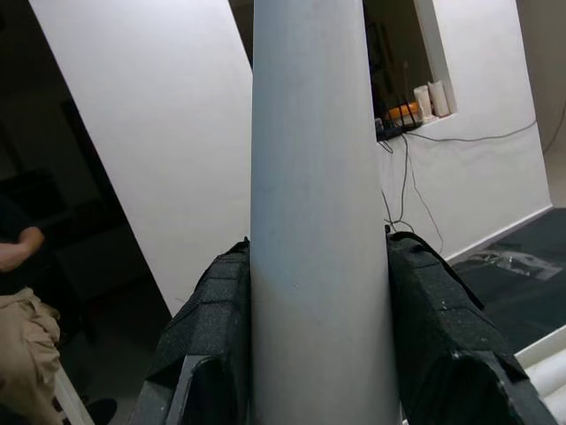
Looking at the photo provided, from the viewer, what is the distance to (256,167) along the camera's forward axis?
3.31 inches

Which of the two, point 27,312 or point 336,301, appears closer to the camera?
point 336,301

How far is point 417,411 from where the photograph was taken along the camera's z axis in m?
0.068

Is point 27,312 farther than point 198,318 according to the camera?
Yes

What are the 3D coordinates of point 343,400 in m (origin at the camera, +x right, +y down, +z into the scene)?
(0.013, 0.038, 0.072)

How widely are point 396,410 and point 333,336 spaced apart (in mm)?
23

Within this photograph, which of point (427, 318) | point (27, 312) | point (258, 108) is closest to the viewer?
point (427, 318)

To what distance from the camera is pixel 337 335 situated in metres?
0.073

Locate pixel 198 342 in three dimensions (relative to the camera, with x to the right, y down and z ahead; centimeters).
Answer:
(-1.4, 2.2, 6.1)

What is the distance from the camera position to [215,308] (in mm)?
69

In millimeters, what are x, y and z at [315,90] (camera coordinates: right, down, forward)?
(7, -27, 79)

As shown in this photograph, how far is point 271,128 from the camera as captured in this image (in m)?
0.081

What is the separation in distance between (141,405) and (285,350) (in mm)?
29

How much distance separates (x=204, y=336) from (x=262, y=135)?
0.045 meters

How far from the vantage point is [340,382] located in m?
0.072

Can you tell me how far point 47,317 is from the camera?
3.714ft

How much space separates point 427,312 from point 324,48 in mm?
60

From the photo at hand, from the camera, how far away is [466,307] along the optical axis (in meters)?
0.066

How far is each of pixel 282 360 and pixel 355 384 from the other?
16mm

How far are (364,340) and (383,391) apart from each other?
1.2cm

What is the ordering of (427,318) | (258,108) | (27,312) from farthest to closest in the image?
1. (27,312)
2. (258,108)
3. (427,318)

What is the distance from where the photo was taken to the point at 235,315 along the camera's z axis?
0.069 meters

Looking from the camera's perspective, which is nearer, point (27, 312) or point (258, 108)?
point (258, 108)
